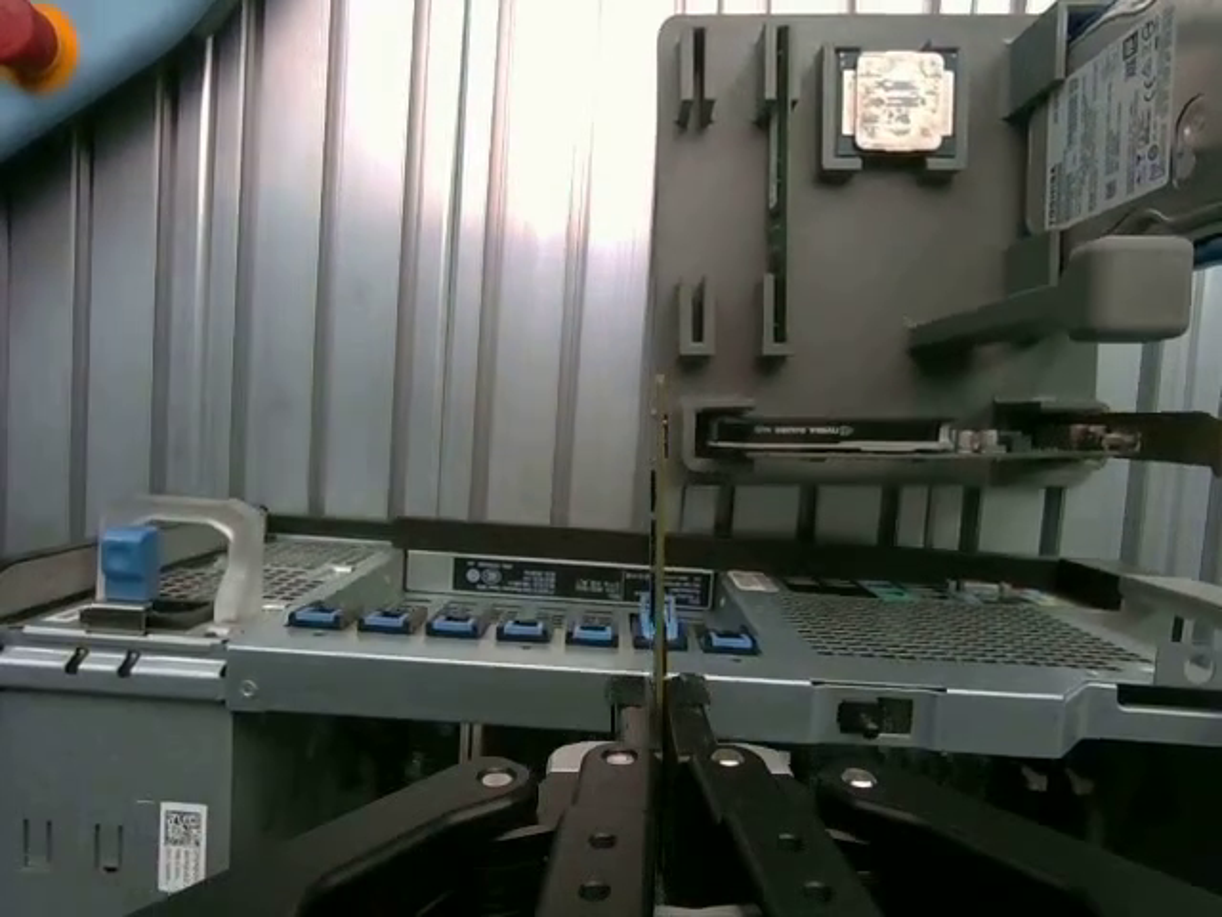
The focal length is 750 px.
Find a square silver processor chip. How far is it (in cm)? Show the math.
Pixel: (902, 90)
Opposite edges: (844, 102), (953, 102)
Size in the image = 953 − 844 = 109 px
Real size ≈ 4.9 cm
Distance = focal length × real size ÷ size in the image = 750 × 4.9 ÷ 109 = 33.7 cm
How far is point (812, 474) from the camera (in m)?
0.359
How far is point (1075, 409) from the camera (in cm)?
31.4
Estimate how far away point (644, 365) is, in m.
0.359
